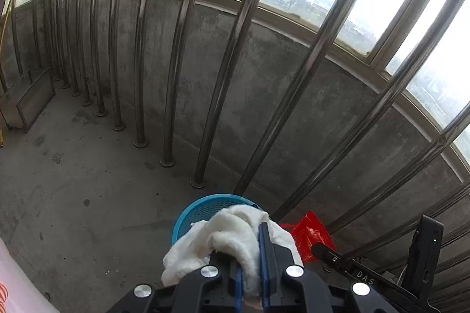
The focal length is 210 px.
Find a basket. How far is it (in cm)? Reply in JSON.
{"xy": [204, 208], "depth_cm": 52.1}
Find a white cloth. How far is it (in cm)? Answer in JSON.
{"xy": [231, 231], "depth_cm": 10.6}
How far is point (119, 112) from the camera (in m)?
0.73
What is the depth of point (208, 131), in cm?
55.4
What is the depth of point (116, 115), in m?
0.73
